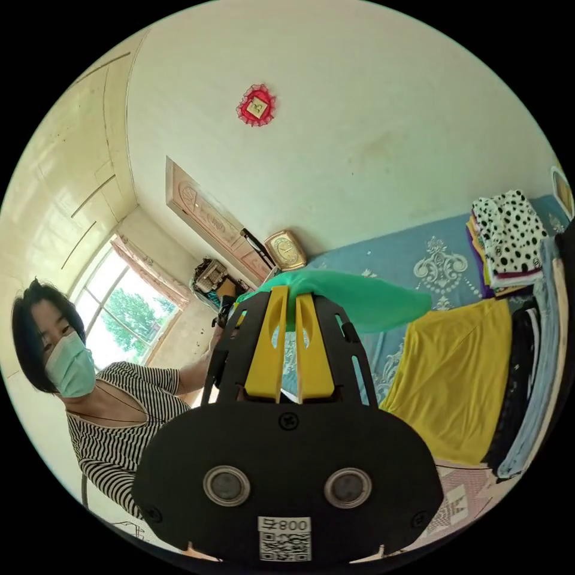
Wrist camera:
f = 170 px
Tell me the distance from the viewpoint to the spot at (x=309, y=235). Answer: 149.5 cm
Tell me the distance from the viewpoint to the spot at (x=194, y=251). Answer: 332.9 cm
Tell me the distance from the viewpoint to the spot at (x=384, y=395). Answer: 48.4 cm
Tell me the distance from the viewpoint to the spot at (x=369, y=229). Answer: 112.3 cm
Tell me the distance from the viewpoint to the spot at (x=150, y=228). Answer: 298.5 cm
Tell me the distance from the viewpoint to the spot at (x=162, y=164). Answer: 147.3 cm
